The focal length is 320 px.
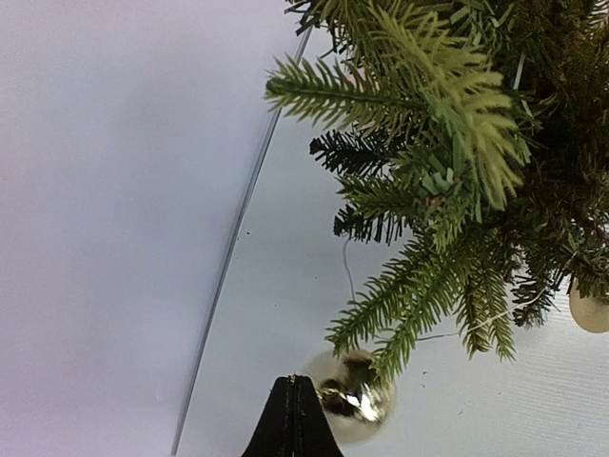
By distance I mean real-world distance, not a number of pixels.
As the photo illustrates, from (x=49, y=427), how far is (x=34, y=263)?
0.825 feet

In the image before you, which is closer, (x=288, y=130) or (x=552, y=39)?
(x=552, y=39)

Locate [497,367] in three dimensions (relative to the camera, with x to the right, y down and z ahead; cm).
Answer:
(24.4, 17.5, 31.4)

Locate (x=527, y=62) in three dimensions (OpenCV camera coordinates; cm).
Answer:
(7.9, -5.5, 8.2)

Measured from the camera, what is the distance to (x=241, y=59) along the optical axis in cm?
55.1

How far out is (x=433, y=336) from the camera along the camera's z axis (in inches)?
14.51

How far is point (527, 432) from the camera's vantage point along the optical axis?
264 mm

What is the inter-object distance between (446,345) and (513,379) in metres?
0.100

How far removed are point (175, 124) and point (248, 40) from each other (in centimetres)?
24.2

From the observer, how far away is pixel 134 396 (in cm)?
44.2

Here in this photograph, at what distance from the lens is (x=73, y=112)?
1.068ft

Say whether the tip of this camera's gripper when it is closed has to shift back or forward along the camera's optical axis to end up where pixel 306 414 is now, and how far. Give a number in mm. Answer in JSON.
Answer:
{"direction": "back", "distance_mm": 23}

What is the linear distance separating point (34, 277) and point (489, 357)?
0.569 meters

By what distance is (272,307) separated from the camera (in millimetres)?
499

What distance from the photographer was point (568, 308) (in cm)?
28.7

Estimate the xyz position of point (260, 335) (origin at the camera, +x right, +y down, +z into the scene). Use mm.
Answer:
(-57, 179, 495)

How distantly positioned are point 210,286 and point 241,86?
1.228 ft

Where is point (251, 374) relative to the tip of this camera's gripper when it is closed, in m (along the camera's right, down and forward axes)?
(-0.071, 0.190, 0.386)

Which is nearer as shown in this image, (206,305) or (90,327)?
(90,327)

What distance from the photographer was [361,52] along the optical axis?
0.267 ft

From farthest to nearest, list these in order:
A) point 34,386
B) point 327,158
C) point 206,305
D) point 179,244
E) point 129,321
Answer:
point 206,305 > point 179,244 > point 129,321 > point 34,386 > point 327,158

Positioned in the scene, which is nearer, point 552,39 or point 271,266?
point 552,39

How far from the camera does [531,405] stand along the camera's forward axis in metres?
0.275

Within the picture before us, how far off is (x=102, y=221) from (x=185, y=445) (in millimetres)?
446

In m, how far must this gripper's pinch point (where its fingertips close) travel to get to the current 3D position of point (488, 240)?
0.103

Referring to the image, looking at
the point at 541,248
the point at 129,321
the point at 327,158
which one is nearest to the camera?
the point at 541,248

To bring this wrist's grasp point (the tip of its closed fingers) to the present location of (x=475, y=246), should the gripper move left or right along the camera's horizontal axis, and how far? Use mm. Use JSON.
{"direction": "right", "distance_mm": 81}
